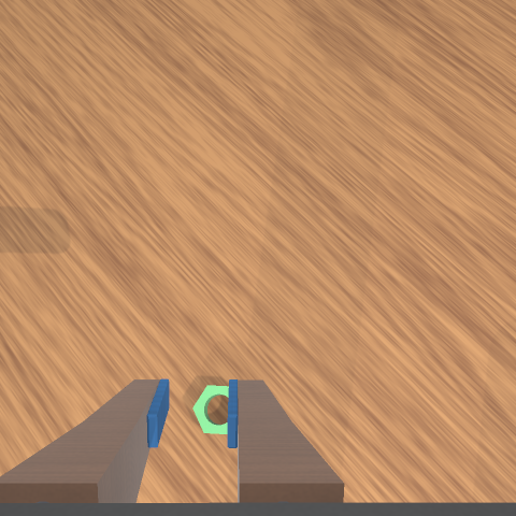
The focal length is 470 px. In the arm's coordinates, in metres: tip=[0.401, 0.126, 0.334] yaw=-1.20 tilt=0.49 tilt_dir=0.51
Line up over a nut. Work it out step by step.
Nut: pixel (203, 410)
Spot straight below the gripper: (248, 405)
Offset right in the picture: about -0.037 m
Offset up in the picture: about -0.004 m
Picture right, in the arm's axes = (cos(yaw), sin(yaw)) = (cos(-1.20), sin(-1.20)) = (0.362, -0.932)
Picture up, in the arm's axes = (-sin(yaw), cos(yaw)) = (0.932, 0.362)
Move = offset right * picture right + offset up * picture up = -0.037 * (0.362, -0.932) + (-0.004) * (0.932, 0.362) = (-0.017, 0.033) m
Target = tip + move = (0.401, 0.126) + (-0.017, 0.033) = (0.384, 0.159) m
Length of the move = sqrt((-0.017)^2 + 0.033^2) = 0.037 m
Lined up to begin with (within 0.02 m)? 0.037 >= 0.02, so no
